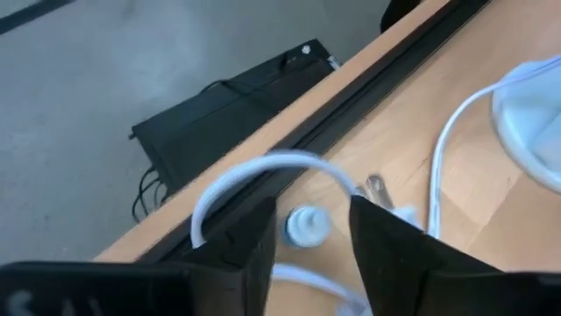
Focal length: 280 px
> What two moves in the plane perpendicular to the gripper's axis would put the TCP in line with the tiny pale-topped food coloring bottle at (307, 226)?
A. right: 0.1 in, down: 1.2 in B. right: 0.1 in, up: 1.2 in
A
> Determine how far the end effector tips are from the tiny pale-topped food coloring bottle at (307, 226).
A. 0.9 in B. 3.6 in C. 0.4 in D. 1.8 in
D
